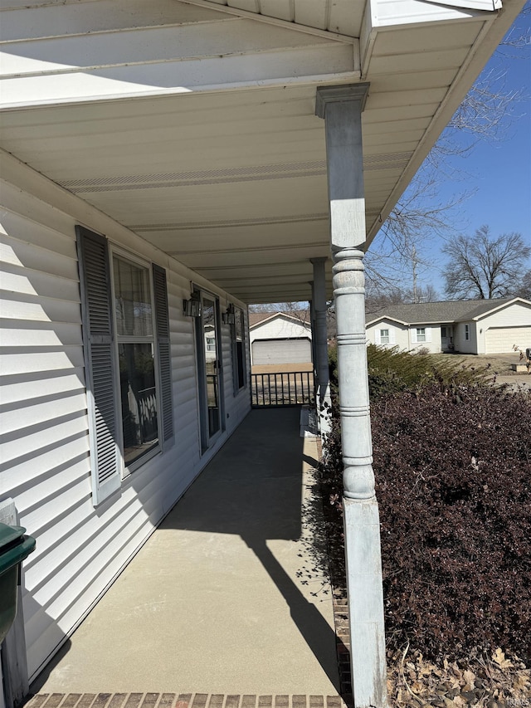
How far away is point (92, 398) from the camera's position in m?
3.12

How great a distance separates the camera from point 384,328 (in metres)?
31.6

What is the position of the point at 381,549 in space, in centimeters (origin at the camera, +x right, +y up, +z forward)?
(57, -97, 237)

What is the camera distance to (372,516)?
2049 mm

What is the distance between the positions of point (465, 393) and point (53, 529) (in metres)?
3.39

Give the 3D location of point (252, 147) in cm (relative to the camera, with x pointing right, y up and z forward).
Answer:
(-7, 108, 250)

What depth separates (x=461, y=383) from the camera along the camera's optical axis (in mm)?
5836

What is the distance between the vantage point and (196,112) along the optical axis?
2.09 m

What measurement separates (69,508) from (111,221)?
2109mm

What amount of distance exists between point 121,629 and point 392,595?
1.55 metres

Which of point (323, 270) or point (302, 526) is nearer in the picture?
point (302, 526)

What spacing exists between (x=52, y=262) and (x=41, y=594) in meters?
1.79

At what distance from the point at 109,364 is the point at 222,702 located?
2136 mm

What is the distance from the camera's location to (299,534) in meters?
3.97

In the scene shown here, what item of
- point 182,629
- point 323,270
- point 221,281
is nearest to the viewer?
point 182,629

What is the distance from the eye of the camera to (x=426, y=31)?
1650 millimetres

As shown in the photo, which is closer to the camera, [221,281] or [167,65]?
[167,65]

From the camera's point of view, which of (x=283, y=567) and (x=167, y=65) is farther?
(x=283, y=567)

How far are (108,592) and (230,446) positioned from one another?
4.41 meters

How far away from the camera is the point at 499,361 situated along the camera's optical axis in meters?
24.6

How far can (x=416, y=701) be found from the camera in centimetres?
210

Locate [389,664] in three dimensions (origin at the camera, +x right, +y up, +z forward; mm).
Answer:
(600, -1501, 2316)

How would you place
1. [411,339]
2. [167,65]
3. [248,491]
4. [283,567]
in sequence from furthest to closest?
1. [411,339]
2. [248,491]
3. [283,567]
4. [167,65]
